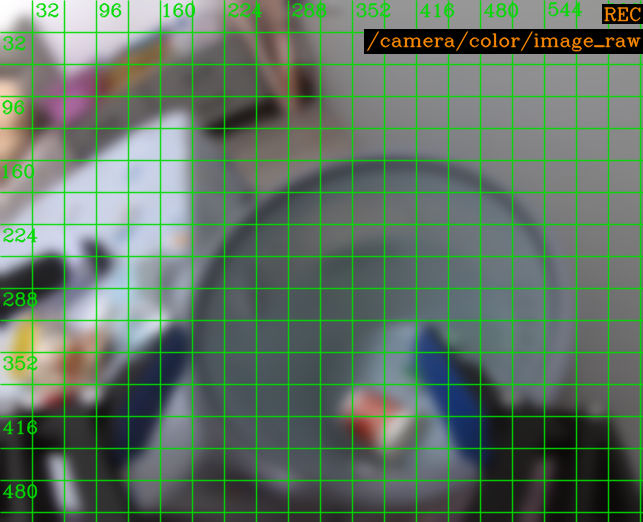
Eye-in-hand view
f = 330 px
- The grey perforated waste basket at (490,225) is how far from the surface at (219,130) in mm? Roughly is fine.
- 1448 mm
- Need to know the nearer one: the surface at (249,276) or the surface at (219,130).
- the surface at (249,276)
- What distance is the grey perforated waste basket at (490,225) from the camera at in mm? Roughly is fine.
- 233 mm
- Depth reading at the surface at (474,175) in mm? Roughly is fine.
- 223 mm
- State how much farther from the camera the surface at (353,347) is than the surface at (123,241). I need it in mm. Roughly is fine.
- 85 mm
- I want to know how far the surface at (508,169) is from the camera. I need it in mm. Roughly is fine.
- 345 mm
